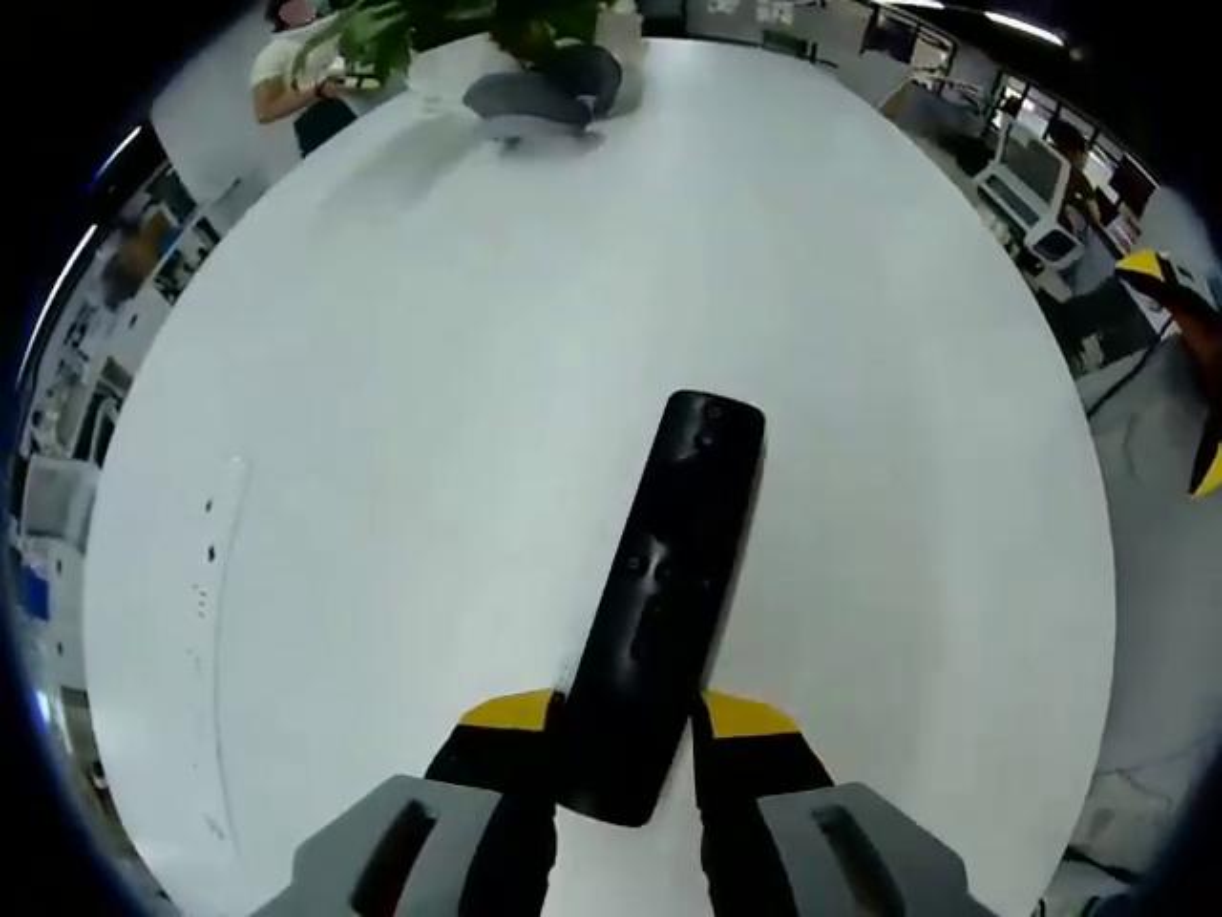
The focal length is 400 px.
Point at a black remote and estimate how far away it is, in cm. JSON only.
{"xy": [634, 692], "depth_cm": 10.4}
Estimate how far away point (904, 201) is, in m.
0.230
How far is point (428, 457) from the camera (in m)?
0.152
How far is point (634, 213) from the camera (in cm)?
20.3
